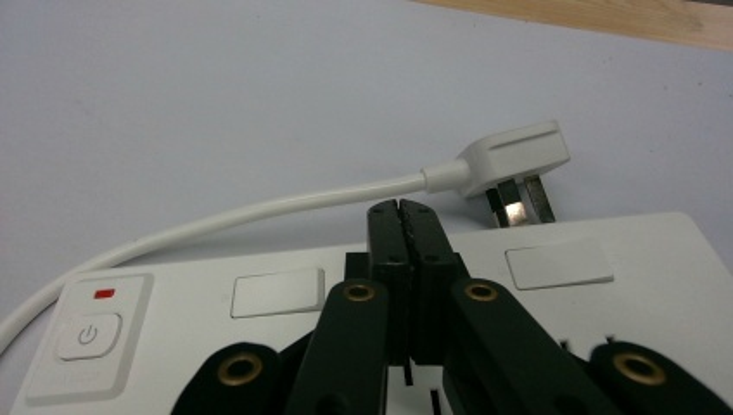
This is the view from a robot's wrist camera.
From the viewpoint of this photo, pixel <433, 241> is 84 mm away.
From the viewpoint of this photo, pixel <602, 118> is 184 mm away.
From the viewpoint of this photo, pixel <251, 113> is 210 mm away.
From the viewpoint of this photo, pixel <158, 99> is 225 mm away.
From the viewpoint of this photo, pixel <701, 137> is 172 mm away.
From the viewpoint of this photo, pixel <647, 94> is 191 mm away.
